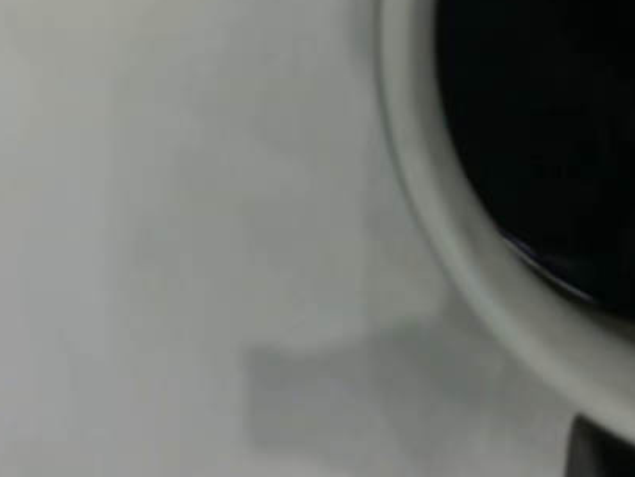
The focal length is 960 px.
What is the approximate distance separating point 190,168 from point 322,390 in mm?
57

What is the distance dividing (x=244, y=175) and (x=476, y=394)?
6.8 cm

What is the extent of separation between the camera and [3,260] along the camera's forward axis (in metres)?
0.22

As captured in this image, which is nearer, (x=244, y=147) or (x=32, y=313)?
(x=244, y=147)

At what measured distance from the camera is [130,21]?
0.20m

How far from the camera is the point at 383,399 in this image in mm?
209

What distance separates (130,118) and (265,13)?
3.7cm

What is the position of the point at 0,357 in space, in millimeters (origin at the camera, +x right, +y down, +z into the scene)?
(-75, 28, 229)

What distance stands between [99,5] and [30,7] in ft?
0.05

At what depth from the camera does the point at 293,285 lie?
208 millimetres

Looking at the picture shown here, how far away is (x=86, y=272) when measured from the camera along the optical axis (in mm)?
217

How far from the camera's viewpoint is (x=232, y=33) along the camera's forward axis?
0.653ft

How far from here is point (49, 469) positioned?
0.766 ft

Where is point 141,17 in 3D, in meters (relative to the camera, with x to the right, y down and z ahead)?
(-0.037, -0.046, 0.202)

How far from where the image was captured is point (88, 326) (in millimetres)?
220

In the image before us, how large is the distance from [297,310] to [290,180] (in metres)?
0.03

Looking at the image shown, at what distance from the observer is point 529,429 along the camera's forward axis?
0.668 ft

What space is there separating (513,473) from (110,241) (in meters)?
0.10

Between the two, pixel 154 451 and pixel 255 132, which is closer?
pixel 255 132

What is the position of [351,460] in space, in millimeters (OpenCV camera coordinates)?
(8, 50, 213)
